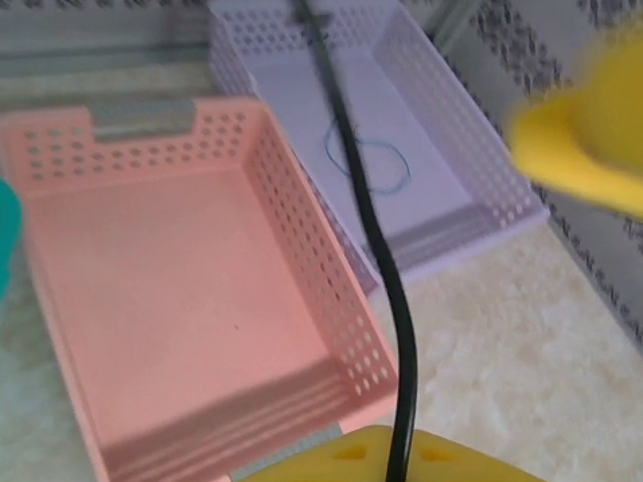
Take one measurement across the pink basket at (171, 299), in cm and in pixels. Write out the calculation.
Actual span: about 21.0 cm
Edge pixels: (49, 331), (336, 235)
Span in the image = sqrt((336 - 49)^2 + (331 - 235)^2) = 303 px
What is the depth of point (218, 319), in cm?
44.5
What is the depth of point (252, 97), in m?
0.469
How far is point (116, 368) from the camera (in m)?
0.392
